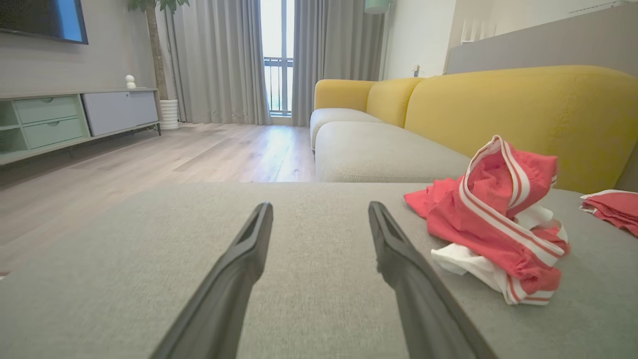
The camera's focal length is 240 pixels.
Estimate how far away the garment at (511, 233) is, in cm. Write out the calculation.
Physical size ≈ 14.8 cm
Edge pixels: (468, 167), (551, 294)
Apparent size = √((551 − 468)² + (294 − 167)²) = 152 px
Distance = focal length × physical size / apparent size = 240 × 14.8 / 152 = 23.4 cm
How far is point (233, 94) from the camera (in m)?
3.611
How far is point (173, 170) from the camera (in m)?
1.666
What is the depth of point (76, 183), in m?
1.398
